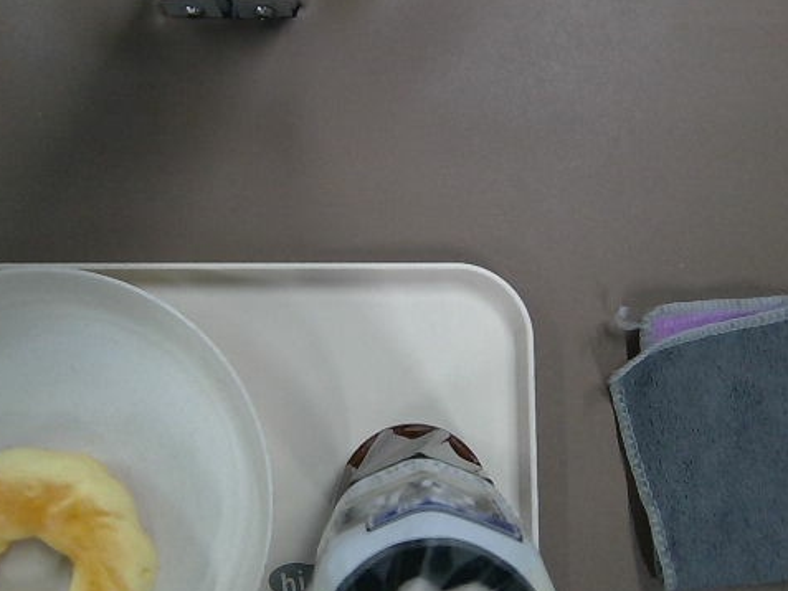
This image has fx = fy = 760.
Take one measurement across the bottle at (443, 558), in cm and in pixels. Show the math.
Actual size: about 6.4 cm
Edge pixels: (318, 558), (541, 558)
Size in the image = 541 - 318 = 223 px
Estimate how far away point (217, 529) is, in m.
0.34
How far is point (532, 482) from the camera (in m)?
0.34
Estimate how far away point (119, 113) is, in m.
0.36
